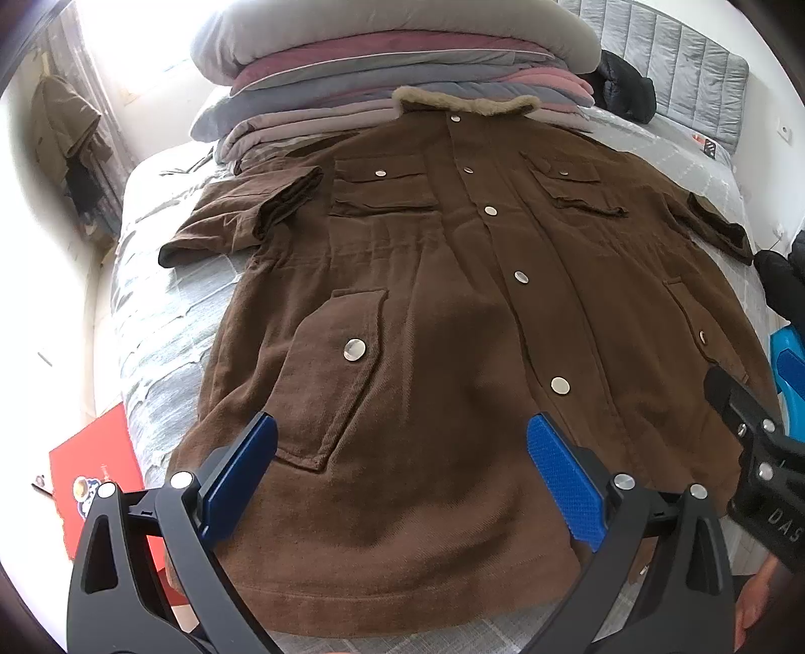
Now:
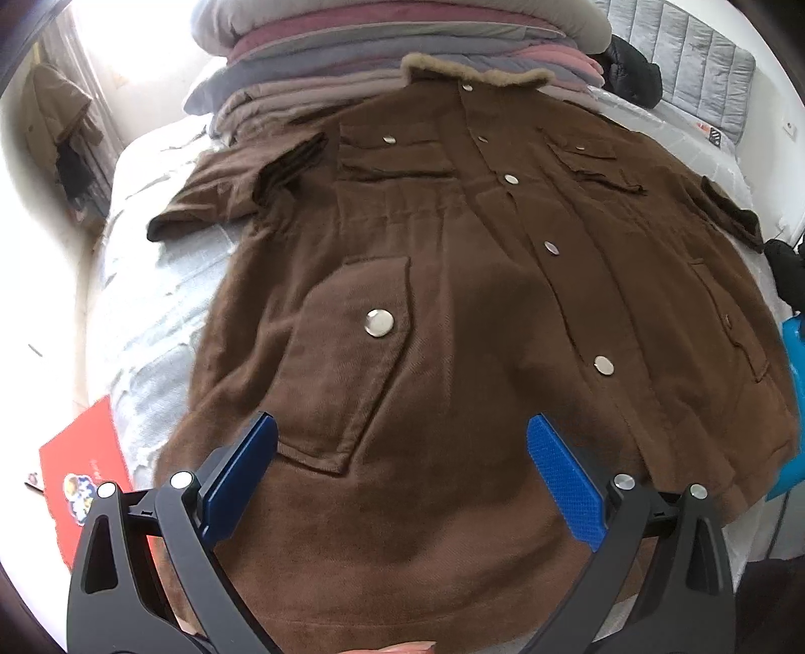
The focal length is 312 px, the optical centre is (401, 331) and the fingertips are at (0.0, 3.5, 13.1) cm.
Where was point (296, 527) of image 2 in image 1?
[281, 514]
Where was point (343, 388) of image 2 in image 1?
[324, 402]
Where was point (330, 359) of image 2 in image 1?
[314, 379]
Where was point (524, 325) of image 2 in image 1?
[482, 350]
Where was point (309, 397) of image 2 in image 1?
[296, 409]
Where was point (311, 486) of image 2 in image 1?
[294, 480]
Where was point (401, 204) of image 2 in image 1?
[385, 239]
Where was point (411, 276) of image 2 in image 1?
[384, 309]
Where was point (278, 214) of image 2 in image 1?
[277, 248]
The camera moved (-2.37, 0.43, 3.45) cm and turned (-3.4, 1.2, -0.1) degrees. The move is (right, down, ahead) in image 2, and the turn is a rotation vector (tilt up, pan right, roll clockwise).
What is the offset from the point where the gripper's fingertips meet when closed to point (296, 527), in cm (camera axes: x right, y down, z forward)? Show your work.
Same point in image 1: (281, 514)
Lens distortion: too large to triangulate
Depth by eye ≈ 12.4 cm
Right of the camera ≈ -5.1 cm
Down from the camera ≈ 9.6 cm
Offset = (right, down, depth) - fingertips = (-5.1, 9.6, 12.4) - (0.0, 3.5, 13.1) = (-5.1, 6.1, -0.7) cm
If I closed now, would that point be between the fingertips? no
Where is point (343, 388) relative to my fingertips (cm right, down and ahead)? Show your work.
Same point in image 1: (324, 402)
Lens distortion: too large to triangulate
Depth by eye ≈ 16.1 cm
Right of the camera = (x - centre x) * depth / focal length = (343 - 401) * 16.1 / 312 = -3.0 cm
Down from the camera = (y - centre y) * depth / focal length = (388 - 331) * 16.1 / 312 = 2.9 cm
Offset = (right, down, depth) - fingertips = (-3.0, 2.9, 16.1) - (0.0, 3.5, 13.1) = (-3.0, -0.6, 3.0) cm
If I closed now, would that point be between the fingertips? no
